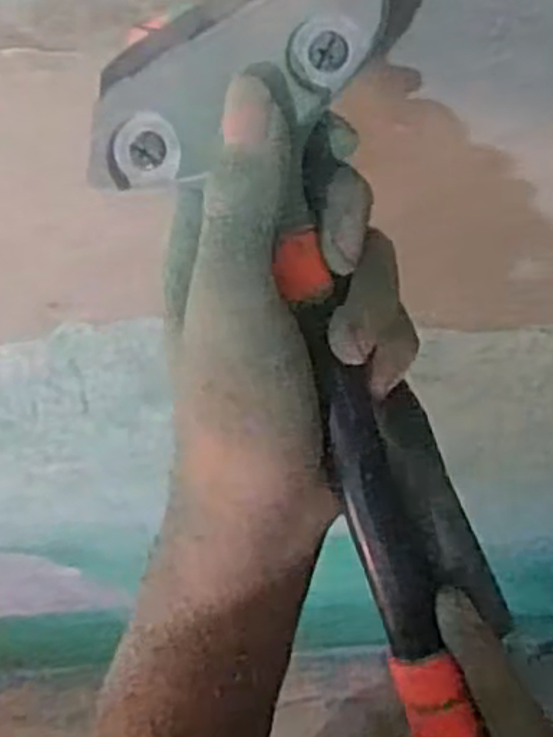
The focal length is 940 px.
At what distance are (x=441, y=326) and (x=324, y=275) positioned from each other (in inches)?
9.66

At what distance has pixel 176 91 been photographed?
0.885 feet

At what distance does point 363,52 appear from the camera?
257 millimetres

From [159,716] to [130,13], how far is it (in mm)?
223

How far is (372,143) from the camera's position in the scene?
0.34 m

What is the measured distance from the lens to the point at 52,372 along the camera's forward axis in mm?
529

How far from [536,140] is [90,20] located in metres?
0.17

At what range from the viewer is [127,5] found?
276 millimetres

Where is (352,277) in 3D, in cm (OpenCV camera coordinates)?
(2.3, -2.8, 28.3)

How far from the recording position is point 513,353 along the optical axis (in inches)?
21.37

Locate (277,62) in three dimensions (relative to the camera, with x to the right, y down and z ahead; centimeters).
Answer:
(0.0, -8.6, 26.0)

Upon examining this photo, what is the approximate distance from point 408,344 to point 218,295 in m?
0.07

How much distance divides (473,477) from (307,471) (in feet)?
1.53

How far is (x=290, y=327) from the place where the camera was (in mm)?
266

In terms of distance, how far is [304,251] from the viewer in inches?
10.64

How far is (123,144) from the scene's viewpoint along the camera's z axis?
0.28m

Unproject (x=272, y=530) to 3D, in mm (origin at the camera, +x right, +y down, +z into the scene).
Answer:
(-1, 47, 281)
